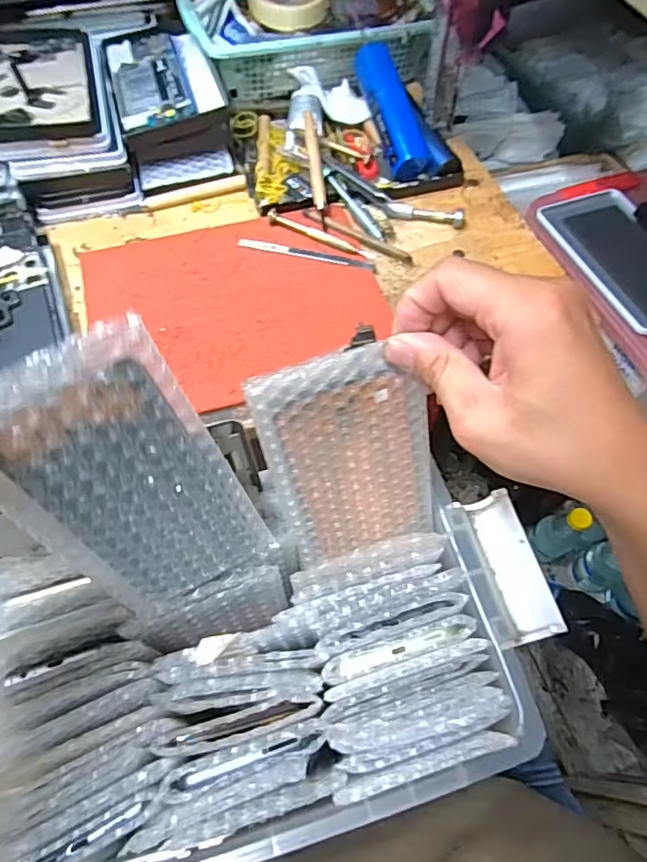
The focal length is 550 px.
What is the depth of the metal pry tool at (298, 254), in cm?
51.4
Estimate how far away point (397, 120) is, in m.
0.539
